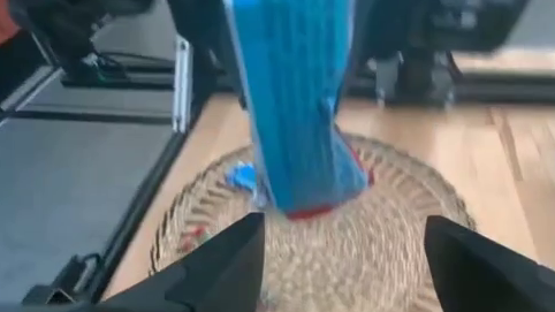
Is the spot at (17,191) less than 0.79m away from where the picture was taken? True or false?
False.
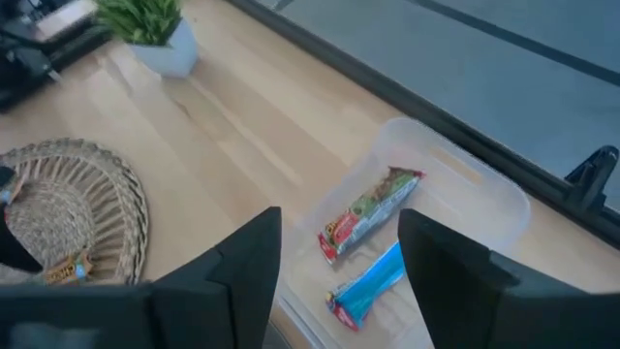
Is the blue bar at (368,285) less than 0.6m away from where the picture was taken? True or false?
True.
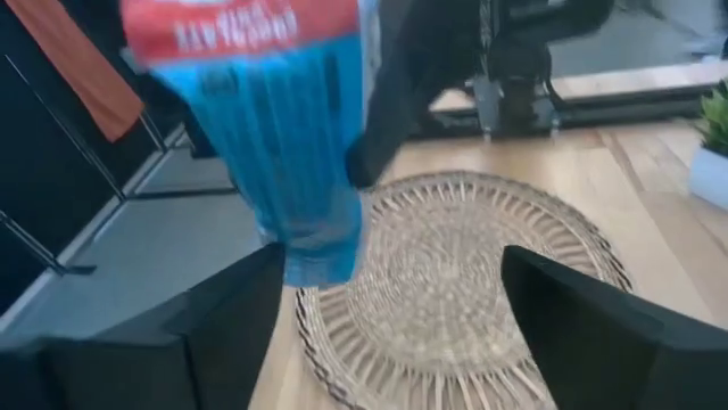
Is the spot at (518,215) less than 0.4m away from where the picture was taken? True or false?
False.
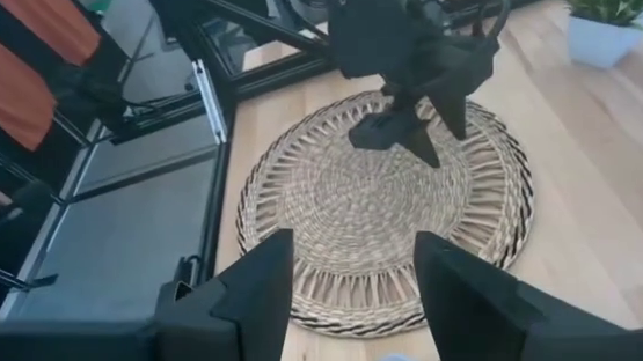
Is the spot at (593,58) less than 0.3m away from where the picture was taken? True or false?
False.
